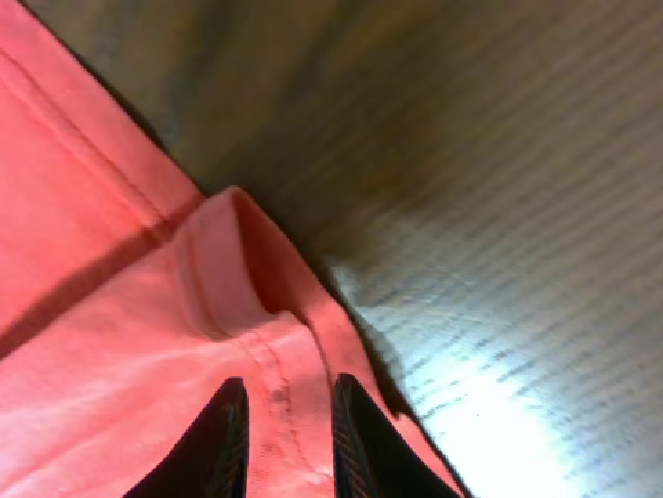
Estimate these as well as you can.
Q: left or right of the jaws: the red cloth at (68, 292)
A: left
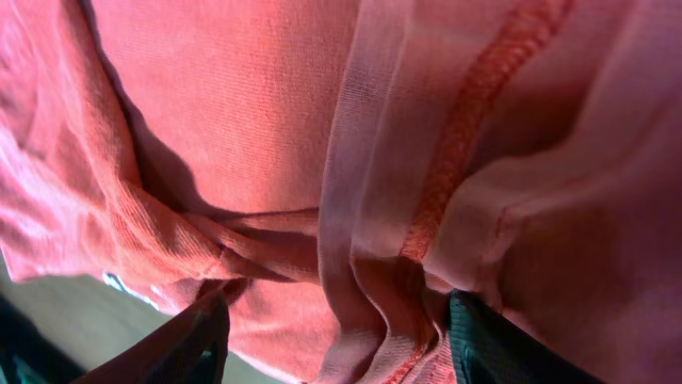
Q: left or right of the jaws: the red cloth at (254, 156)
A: left
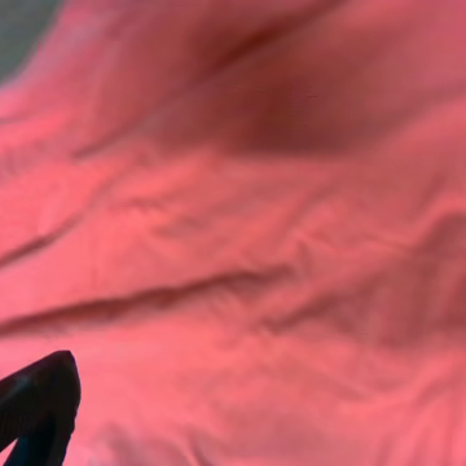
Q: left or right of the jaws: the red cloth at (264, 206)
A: left
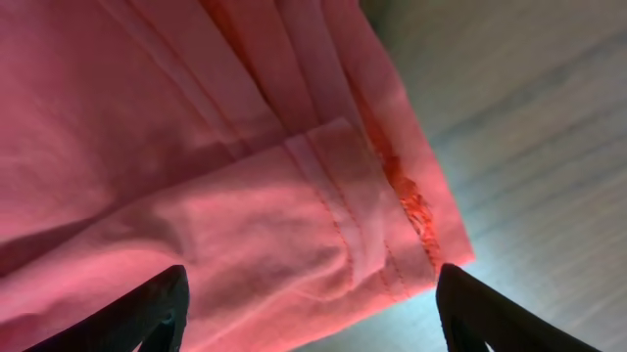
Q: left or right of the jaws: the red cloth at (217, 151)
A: left
